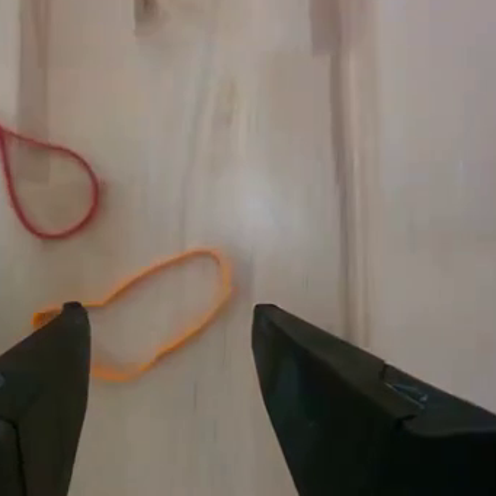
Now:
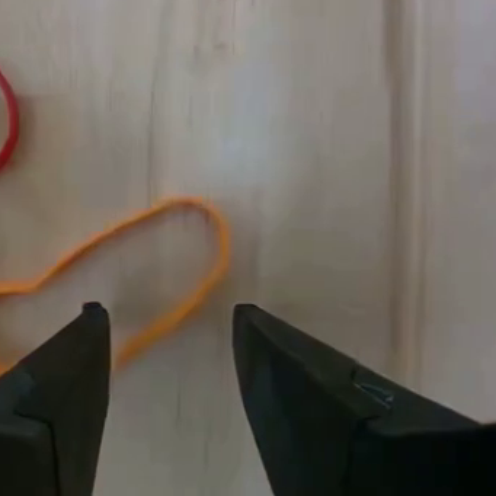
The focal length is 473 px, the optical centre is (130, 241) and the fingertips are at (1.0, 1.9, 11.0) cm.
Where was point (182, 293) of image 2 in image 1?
[198, 313]
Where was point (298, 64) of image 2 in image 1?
[278, 167]
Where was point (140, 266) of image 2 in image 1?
[170, 294]
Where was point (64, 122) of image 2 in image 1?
[127, 199]
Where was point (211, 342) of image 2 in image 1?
[218, 353]
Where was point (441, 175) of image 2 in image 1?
[376, 244]
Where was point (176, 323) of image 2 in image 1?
[193, 335]
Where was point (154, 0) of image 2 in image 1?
[187, 127]
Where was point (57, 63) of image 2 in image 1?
[125, 162]
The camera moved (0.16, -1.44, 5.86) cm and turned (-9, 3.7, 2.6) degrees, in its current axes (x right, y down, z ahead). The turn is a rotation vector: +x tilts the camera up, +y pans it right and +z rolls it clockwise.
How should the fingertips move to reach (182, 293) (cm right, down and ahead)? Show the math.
In image 1: (198, 313)
Lens distortion: small
Without the rotation = (198, 313) rotated by (9, -3.7, -2.6) degrees = (168, 236)
Disparity in y = 236 − 293 = -57 px
Pixels from centre = 236 − 241 = -5 px
Depth = (focal length × move down − pixels from centre × move ahead) / disparity = (473 × (-1.44) − (-5) × 5.86) / (-57) = (-681.12 − (-29.3)) / (-57) = -651.82 / (-57) = 11.4 cm
Right of the camera = (x − centre x) × depth / focal length = (182 − 130) × 11.4 / 473 = 1.3 cm
Down from the camera = (y − centre y) × depth / focal length = (293 − 241) × 11.4 / 473 = 1.3 cm
Offset = (right, down, depth) − fingertips = (1.3, 1.3, 11.4) − (1.0, 1.9, 11.0) = (0.3, -0.6, 0.4) cm
Between the fingers? maybe
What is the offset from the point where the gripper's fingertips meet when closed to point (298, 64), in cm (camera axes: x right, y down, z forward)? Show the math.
In image 1: (278, 167)
Lens distortion: small
Without the rotation = (278, 167) rotated by (9, -3.7, -2.6) degrees = (245, 84)
Disparity in x = 245 − 298 = -53 px
Pixels from centre = 245 − 130 = 115 px
Depth = (focal length × move right − pixels from centre × move ahead) / disparity = (473 × 0.16 − 115 × 5.86) / (-53) = (75.68 − 673.9) / (-53) = -598.22 / (-53) = 11.3 cm
Right of the camera = (x − centre x) × depth / focal length = (298 − 130) × 11.3 / 473 = 4.0 cm
Down from the camera = (y − centre y) × depth / focal length = (64 − 241) × 11.3 / 473 = -4.2 cm
Offset = (right, down, depth) − fingertips = (4.0, -4.2, 11.3) − (1.0, 1.9, 11.0) = (3.0, -6.1, 0.3) cm
Between the fingers? no
